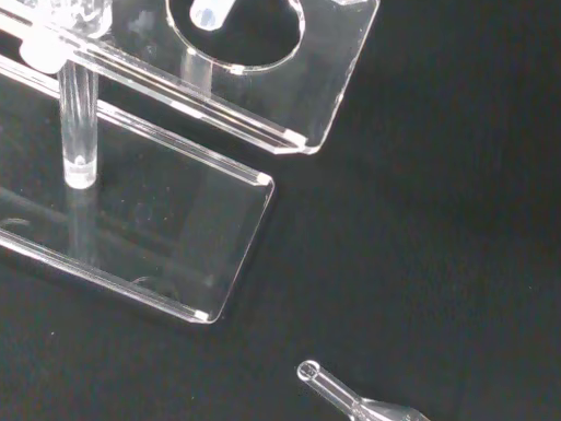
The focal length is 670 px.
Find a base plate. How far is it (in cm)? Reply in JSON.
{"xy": [160, 234], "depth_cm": 37.4}
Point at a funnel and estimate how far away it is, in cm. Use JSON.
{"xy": [371, 416], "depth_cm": 35.9}
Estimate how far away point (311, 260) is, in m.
0.396
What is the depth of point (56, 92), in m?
0.392
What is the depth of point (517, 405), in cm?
39.6
